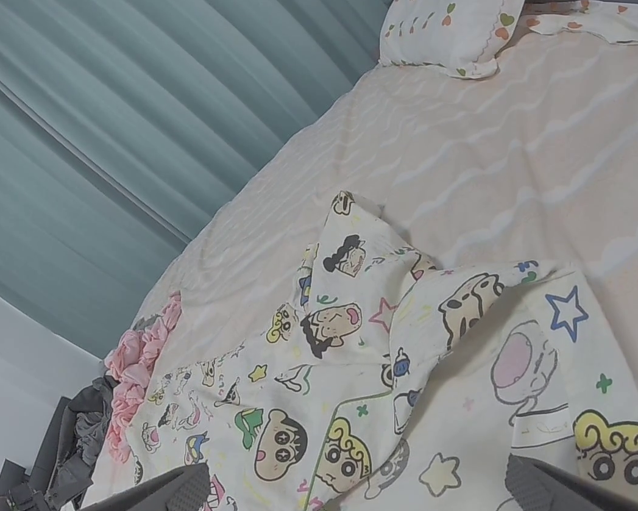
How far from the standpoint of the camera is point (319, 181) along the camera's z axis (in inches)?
23.54

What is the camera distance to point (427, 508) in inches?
4.75

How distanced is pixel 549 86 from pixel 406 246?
27.3 centimetres

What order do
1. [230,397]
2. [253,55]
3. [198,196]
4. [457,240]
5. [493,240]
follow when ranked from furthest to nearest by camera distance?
[198,196] → [253,55] → [230,397] → [457,240] → [493,240]

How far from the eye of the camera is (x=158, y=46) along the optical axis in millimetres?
1227

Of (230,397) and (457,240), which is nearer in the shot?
(457,240)

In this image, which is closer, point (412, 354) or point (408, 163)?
point (412, 354)

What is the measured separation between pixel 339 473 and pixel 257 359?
18.2cm

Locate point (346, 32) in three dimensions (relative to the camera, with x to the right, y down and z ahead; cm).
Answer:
(10.1, -100.5, 128.8)

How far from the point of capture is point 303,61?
1.31 metres

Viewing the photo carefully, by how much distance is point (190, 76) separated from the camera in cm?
131.6

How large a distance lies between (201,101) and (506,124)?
4.661ft

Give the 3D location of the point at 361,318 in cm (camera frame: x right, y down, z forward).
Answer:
(3.3, 4.8, 23.7)

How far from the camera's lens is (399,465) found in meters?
0.15

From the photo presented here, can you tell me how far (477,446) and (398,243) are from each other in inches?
6.83

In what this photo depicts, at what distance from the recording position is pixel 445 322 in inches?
6.17

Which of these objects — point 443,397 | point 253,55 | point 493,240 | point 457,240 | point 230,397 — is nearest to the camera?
point 443,397

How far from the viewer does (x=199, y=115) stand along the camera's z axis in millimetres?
1415

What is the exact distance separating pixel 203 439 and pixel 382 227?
0.30 meters

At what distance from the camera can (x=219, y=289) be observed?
0.62 m

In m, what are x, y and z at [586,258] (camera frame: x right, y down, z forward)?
(0.164, -0.005, 0.156)

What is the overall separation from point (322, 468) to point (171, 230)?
180.1 cm
